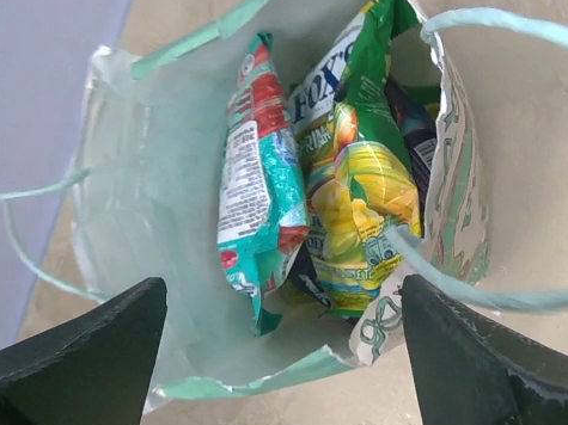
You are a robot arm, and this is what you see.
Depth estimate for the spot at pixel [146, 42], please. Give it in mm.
The depth is 524 millimeters.
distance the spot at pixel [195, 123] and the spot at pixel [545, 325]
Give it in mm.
319 millimeters
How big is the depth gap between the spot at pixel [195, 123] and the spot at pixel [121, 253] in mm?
My estimate is 50 millimeters.
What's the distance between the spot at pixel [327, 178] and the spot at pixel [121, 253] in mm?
I get 125 millimeters.
